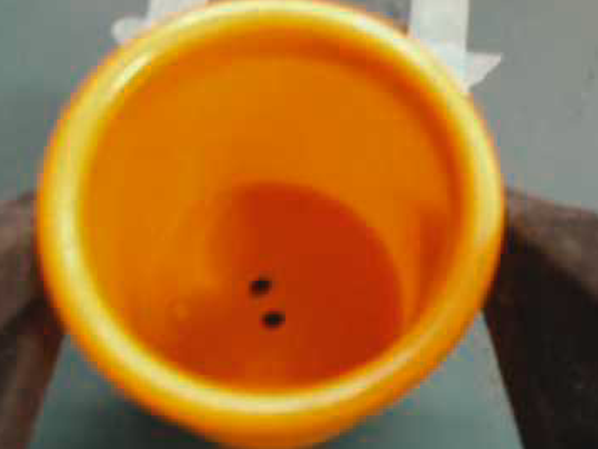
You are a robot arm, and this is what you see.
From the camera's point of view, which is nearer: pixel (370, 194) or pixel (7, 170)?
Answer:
pixel (370, 194)
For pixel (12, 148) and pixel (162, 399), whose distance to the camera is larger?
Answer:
pixel (12, 148)
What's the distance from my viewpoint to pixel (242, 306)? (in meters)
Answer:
0.167
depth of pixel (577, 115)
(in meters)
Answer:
0.191
